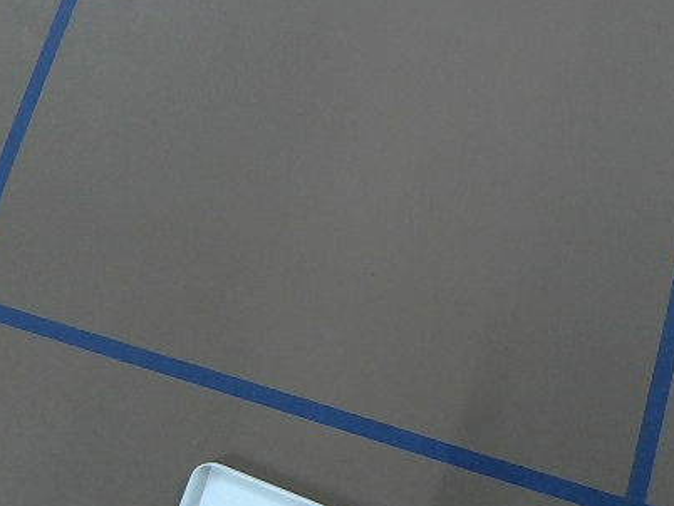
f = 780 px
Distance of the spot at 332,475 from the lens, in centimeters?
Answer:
Looks like 42.8 centimeters.
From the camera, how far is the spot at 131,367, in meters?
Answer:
That's 0.452 meters.
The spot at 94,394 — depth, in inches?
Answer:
The spot at 94,394 sits about 17.8 inches away.
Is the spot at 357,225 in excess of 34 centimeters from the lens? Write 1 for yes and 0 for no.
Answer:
1
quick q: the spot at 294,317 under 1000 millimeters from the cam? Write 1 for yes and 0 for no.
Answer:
1
